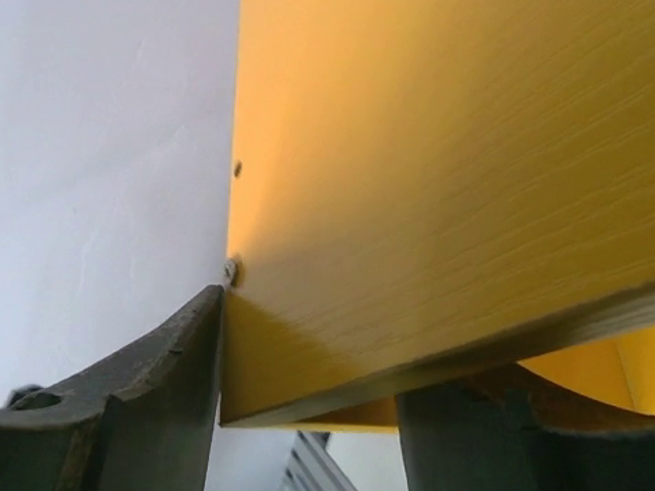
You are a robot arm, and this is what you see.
In the comparison between the spot at (x=461, y=135) and the spot at (x=308, y=169), the closer to the camera is the spot at (x=461, y=135).
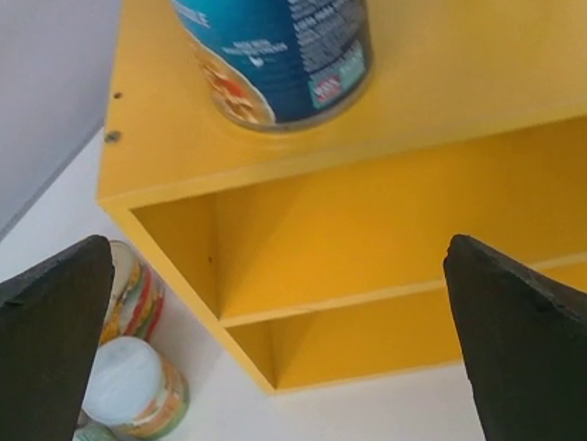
In the comparison between the spot at (x=287, y=134) and the spot at (x=100, y=219), the closer to the camera is the spot at (x=287, y=134).
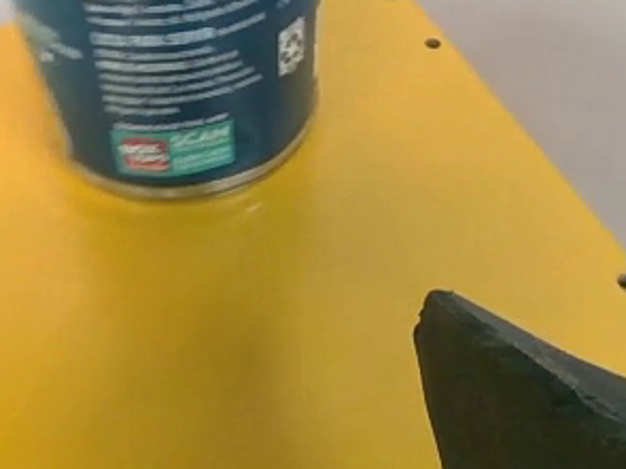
In the comparison between the spot at (x=357, y=79) and the spot at (x=102, y=431), the closer to the camera is the spot at (x=102, y=431).
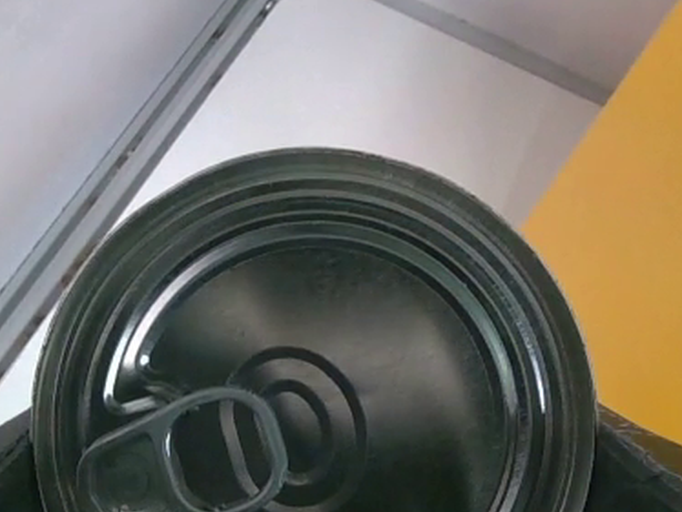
In the comparison between the spot at (x=498, y=108) and the spot at (x=478, y=361), the closer to the camera is the spot at (x=478, y=361).
